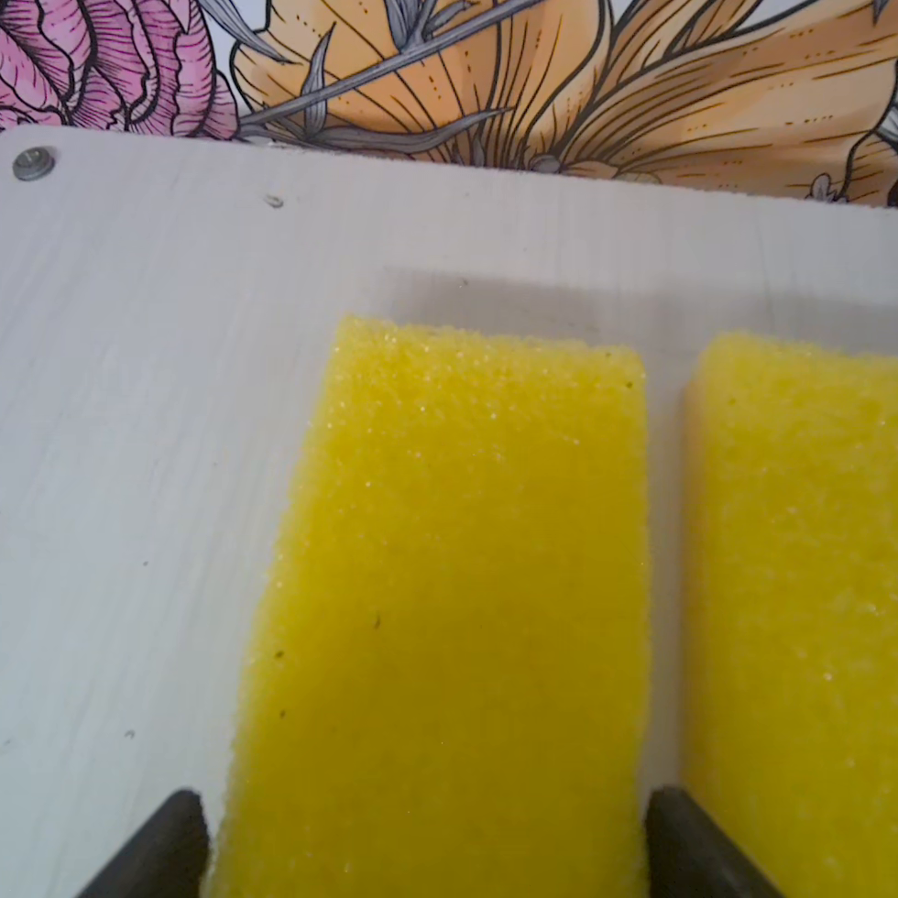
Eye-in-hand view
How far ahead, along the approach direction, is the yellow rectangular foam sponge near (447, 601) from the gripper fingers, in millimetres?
Around 23 millimetres forward.
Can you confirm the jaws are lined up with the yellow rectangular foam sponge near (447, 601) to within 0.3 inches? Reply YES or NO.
NO.
